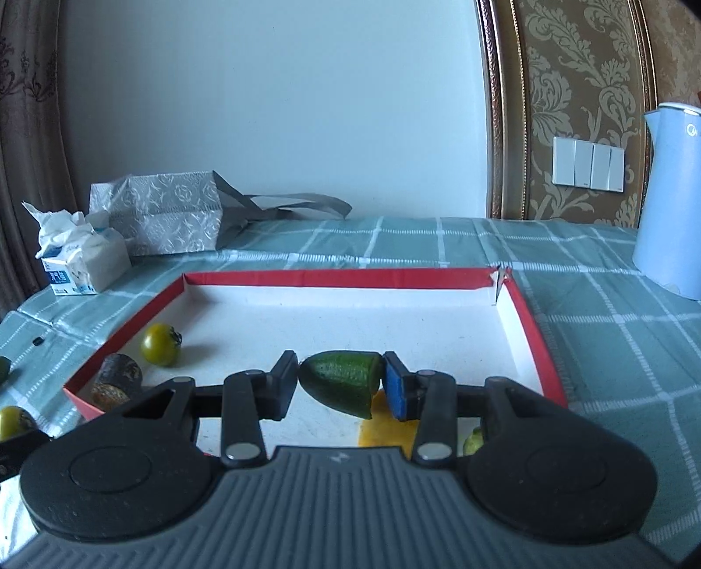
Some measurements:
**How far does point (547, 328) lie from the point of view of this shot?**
23.5 cm

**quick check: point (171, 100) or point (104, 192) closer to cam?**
Point (104, 192)

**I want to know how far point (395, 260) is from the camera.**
37.9 cm

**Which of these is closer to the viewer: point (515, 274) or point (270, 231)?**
Point (515, 274)

